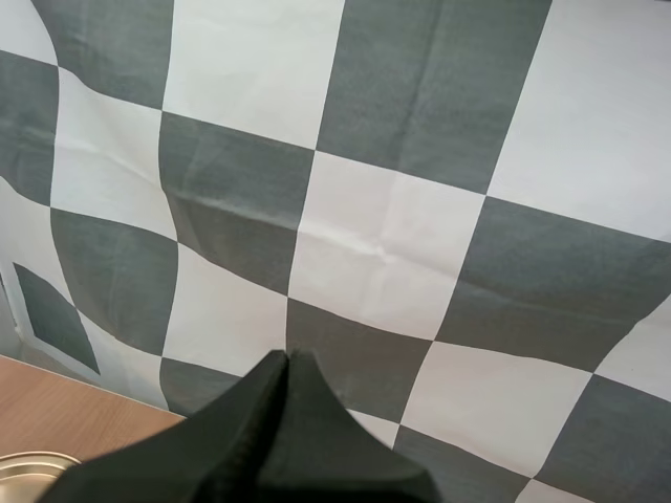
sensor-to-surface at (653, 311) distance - 33.3 centimeters
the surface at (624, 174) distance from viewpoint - 30.3 centimeters
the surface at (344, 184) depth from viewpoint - 37.5 centimeters
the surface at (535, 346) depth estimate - 38.5 centimeters
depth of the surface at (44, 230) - 50.7 centimeters
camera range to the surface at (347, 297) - 41.1 centimeters
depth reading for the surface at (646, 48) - 28.5 centimeters
